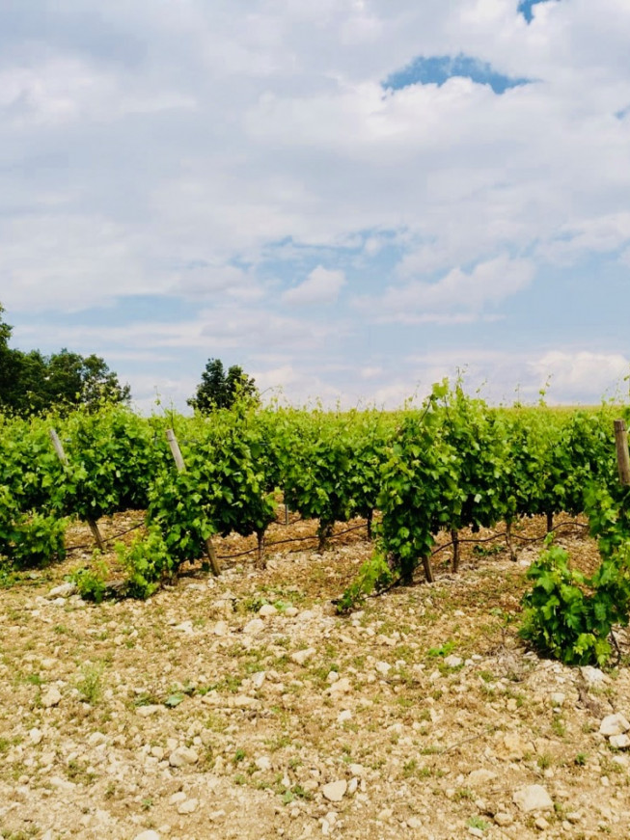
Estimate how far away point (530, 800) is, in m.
4.05
